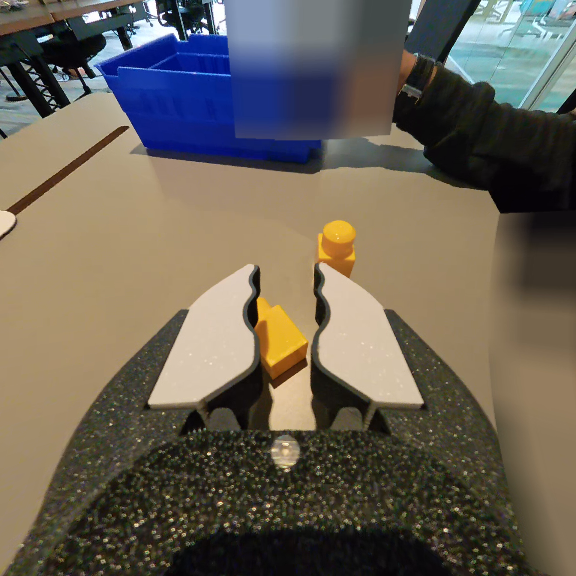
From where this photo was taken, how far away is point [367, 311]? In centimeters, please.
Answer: 10
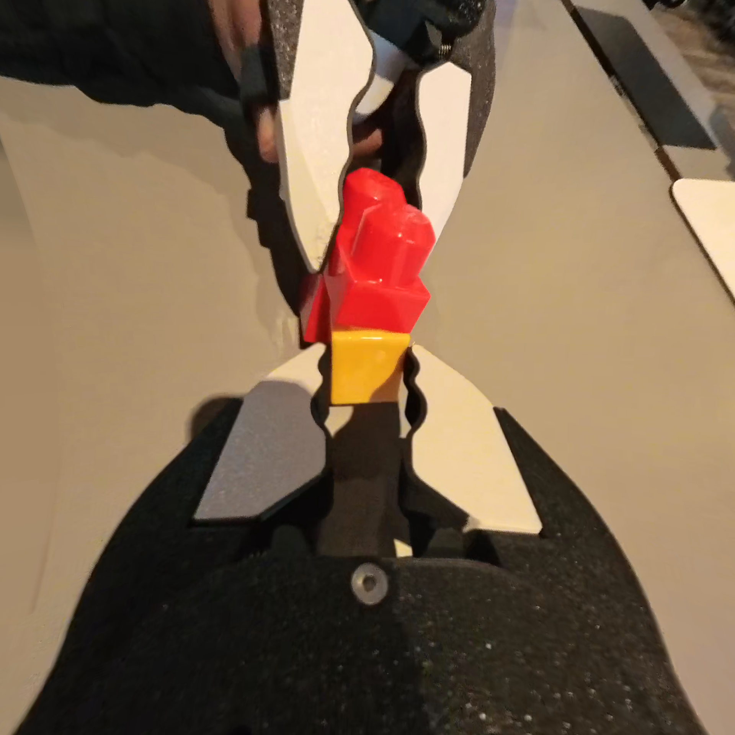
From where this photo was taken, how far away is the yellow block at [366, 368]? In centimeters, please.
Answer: 13
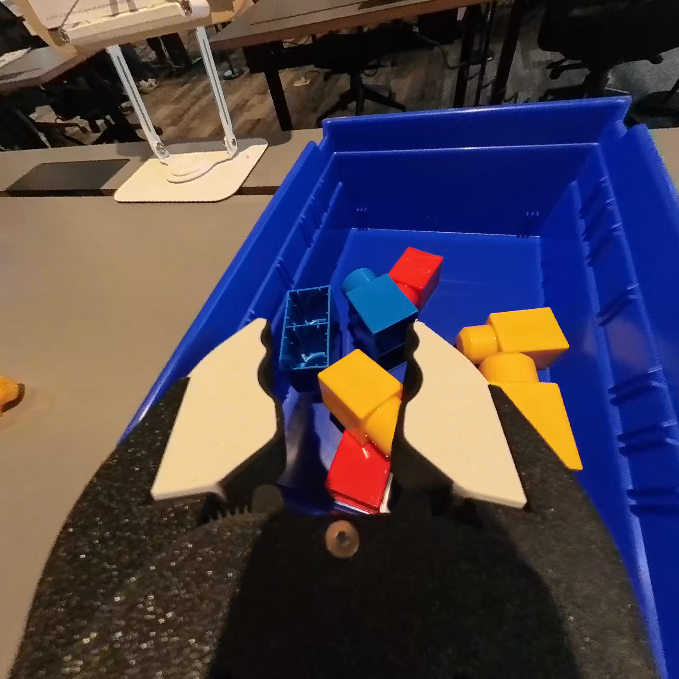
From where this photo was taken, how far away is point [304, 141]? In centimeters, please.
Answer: 45
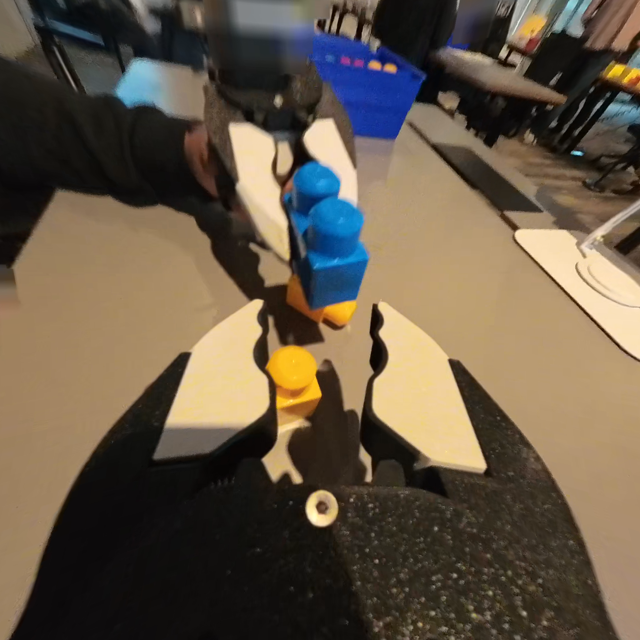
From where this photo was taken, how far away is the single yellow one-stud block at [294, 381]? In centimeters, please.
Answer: 14
